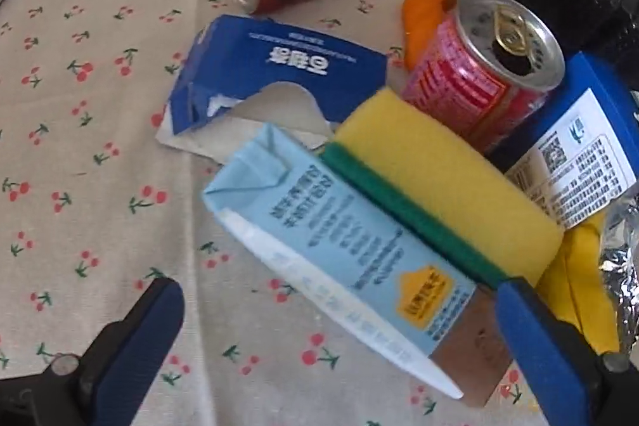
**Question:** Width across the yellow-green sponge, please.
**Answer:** approx. 0.026 meters

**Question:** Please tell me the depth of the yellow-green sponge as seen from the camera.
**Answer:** approx. 0.116 meters

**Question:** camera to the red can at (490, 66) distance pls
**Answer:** approx. 0.118 meters

